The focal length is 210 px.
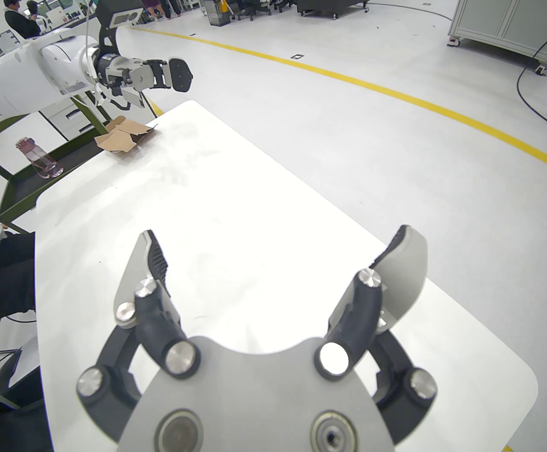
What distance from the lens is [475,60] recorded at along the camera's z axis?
5.721 ft

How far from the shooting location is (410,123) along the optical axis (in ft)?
4.482

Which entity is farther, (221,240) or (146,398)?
(221,240)

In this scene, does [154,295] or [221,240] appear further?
[221,240]

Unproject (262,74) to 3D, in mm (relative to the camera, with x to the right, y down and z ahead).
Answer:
(-69, -1444, 2100)

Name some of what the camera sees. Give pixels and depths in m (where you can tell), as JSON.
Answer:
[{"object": "carton", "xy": [123, 137], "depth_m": 0.586}, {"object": "dark green cart", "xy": [72, 154], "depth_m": 0.845}, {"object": "pink bottle", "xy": [39, 158]}]

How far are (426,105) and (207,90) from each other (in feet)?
6.483

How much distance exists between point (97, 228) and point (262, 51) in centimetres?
284.5

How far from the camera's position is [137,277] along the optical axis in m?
0.087

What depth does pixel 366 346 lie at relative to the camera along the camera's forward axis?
60mm

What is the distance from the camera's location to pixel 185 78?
357 millimetres

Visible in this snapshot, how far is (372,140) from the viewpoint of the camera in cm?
133.3

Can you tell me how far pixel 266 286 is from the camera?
1.048 ft

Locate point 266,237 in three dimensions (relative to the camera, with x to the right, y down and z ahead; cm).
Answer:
(-0.6, 4.5, 36.5)

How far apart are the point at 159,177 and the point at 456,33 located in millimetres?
3173

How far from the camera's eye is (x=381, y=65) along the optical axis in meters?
1.870

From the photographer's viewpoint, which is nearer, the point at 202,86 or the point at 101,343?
the point at 101,343

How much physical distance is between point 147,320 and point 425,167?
4.831ft
